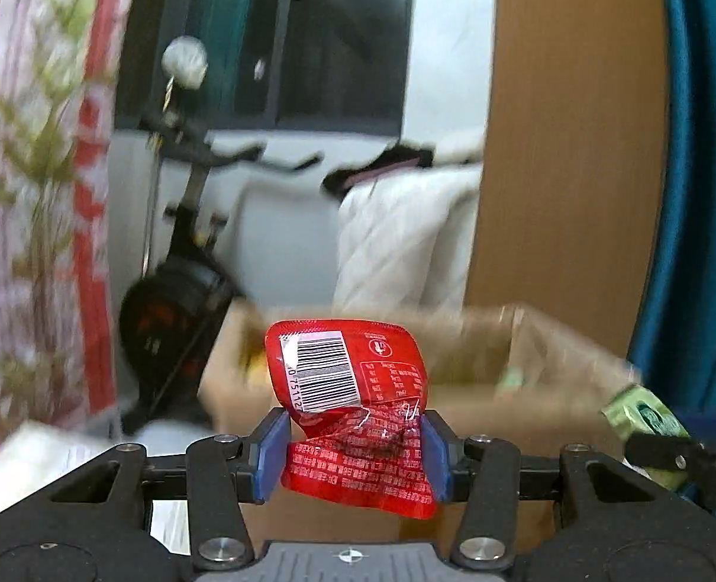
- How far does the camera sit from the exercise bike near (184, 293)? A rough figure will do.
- It's about 122 centimeters away.
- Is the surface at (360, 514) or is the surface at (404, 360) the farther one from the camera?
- The surface at (360, 514) is farther.
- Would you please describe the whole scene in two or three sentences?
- In the foreground, a black gripper with blue pads holds a red packet with a barcode, and a green packet is at the right. Behind it is an open cardboard box. The blurry background shows an exercise bike beneath a dark window, a pile of white fabric, a brown panel and curtains at both sides.
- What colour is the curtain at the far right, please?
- Teal blue.
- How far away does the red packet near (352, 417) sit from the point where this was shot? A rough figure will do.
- 14 centimeters or so.
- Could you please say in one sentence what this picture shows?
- A black gripper is holding a small printed packet in front of an open cardboard box in a room.
